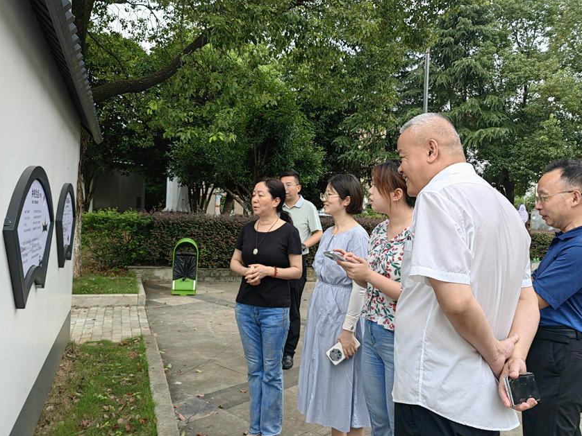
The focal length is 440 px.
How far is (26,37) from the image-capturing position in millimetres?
2608

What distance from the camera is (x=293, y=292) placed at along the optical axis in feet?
18.1

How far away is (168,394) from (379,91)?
8.79 m

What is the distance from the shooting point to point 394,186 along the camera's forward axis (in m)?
2.83

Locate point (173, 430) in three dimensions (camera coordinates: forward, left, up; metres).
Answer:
(3.42, 0.90, -1.63)

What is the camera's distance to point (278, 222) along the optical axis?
3.69 meters

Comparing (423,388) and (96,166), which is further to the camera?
(96,166)

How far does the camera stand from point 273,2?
24.1 ft

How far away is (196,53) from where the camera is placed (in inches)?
309

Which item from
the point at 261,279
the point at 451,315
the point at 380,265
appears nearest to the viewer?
the point at 451,315

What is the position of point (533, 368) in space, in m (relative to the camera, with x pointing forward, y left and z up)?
(2.55, -1.40, -0.87)

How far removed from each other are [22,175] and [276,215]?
184cm

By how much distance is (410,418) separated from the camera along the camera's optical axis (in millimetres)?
1754

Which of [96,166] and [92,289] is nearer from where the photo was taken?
[92,289]

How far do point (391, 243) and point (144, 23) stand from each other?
35.7 feet

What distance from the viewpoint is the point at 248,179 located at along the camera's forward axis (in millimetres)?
16891

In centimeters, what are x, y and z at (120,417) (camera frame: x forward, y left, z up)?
(366, 140, -165)

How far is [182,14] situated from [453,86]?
22.0 m

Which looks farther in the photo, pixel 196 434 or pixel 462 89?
pixel 462 89

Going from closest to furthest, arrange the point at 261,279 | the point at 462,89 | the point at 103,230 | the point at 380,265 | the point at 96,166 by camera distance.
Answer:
the point at 380,265 → the point at 261,279 → the point at 103,230 → the point at 96,166 → the point at 462,89

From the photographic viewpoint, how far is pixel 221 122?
24.7ft

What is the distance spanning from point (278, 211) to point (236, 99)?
4.79 m

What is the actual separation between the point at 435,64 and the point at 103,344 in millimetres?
26268
